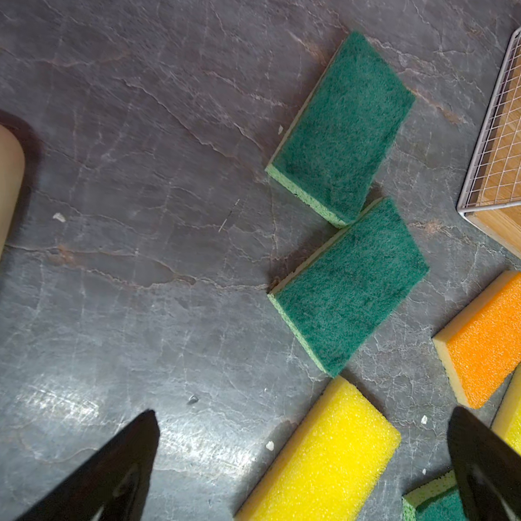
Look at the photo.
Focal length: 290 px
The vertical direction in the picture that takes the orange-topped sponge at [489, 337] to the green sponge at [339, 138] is up.
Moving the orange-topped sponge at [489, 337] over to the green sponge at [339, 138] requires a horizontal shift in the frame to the left.
